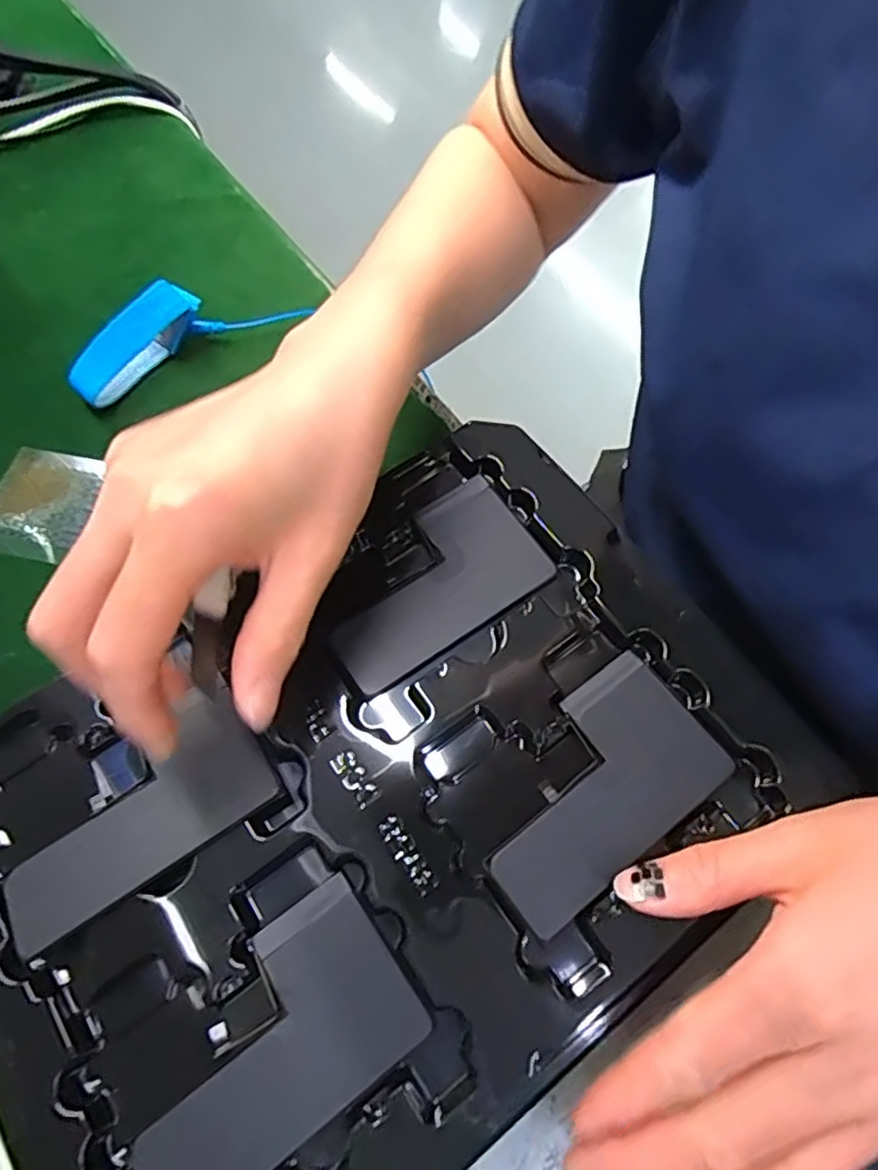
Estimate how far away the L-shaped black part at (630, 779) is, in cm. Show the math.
Edge pixels: (493, 881), (684, 707)
Real span ≈ 9.5 cm
Span in the image = √((684 − 493)² + (881 − 707)²) = 258 px
Focal length ≈ 670 px
Distance = focal length × real span / span in the image = 670 × 9.5 / 258 = 24.7 cm
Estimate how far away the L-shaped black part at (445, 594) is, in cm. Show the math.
Edge pixels: (333, 649), (521, 523)
Real span ≈ 9.4 cm
Span in the image = √((521 − 333)² + (649 − 523)²) = 226 px
Distance = focal length × real span / span in the image = 670 × 9.4 / 226 = 27.9 cm
